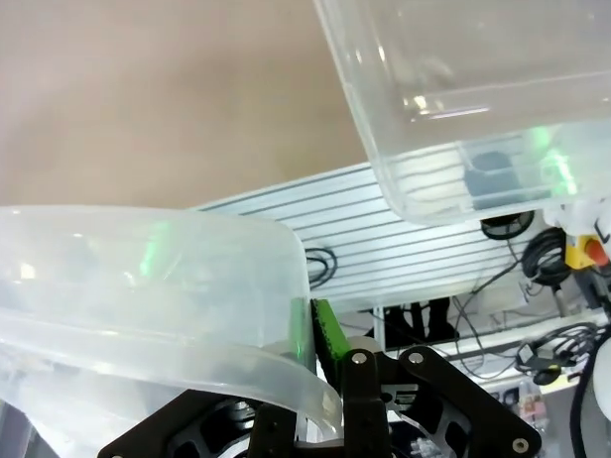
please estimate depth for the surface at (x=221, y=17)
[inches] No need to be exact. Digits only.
9
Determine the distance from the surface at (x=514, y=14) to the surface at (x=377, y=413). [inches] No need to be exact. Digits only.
11
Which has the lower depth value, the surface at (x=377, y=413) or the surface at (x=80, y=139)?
surface at (x=377, y=413)
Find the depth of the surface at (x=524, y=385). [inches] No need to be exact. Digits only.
30
